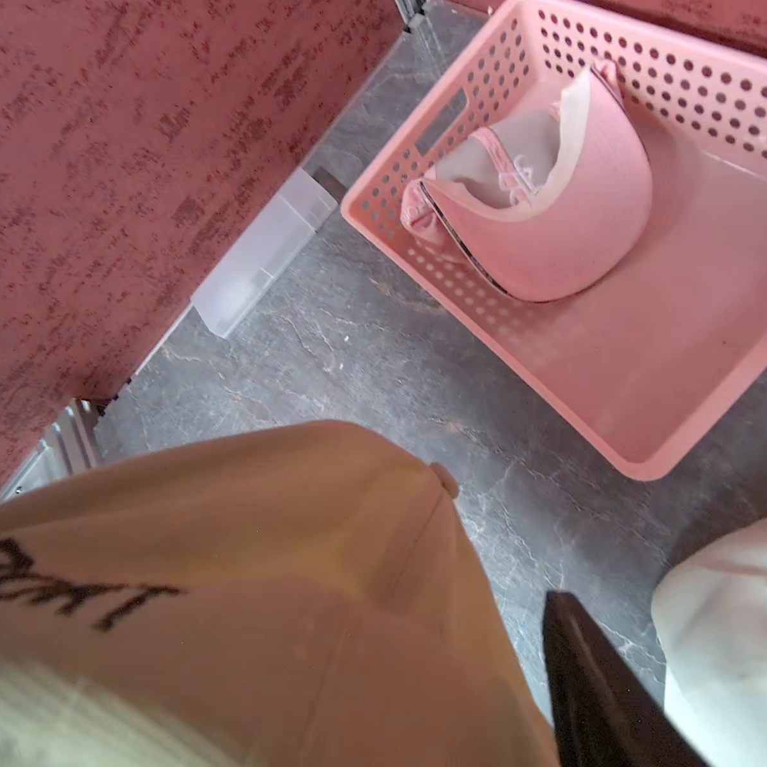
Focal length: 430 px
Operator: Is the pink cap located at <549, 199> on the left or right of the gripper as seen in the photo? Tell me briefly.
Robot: Right, as far as I can tell.
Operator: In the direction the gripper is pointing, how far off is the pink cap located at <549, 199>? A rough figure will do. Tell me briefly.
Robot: Something like 35 centimetres.
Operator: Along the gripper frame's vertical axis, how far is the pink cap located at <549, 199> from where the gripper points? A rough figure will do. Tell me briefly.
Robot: Move 5 centimetres up.
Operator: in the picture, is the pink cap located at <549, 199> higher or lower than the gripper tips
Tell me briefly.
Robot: The pink cap located at <549, 199> is higher in the picture.
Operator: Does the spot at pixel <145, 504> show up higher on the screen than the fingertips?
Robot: Yes.
